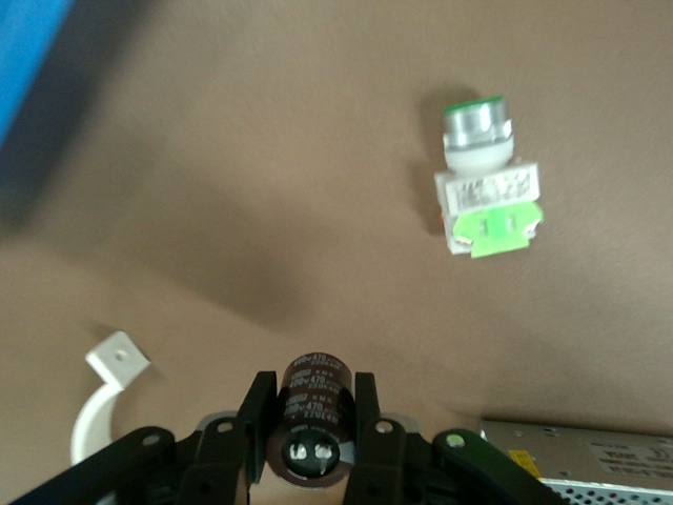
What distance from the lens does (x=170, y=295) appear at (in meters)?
0.220

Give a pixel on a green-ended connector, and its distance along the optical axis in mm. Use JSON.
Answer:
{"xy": [486, 195], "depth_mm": 163}

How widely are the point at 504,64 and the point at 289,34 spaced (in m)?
0.093

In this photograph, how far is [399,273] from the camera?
20.9 cm

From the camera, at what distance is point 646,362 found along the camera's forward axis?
21.8 centimetres

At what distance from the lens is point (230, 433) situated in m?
0.114

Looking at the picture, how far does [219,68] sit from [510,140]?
5.06 inches

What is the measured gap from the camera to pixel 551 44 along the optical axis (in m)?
0.170

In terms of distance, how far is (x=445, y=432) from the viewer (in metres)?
0.114

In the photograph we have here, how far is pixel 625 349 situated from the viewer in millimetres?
217

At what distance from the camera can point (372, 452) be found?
0.341 feet

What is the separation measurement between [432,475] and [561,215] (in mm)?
143

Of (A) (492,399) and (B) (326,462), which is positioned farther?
(A) (492,399)

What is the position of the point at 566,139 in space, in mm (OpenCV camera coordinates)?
(102, -53, 183)

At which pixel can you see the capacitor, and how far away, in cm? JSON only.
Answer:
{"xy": [313, 415], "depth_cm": 13.2}

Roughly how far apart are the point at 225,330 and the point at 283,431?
10.6 centimetres

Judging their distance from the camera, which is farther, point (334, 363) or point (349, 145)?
point (349, 145)

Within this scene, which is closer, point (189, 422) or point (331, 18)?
point (331, 18)

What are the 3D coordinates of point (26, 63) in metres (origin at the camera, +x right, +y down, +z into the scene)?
(-0.121, -0.075, 0.157)
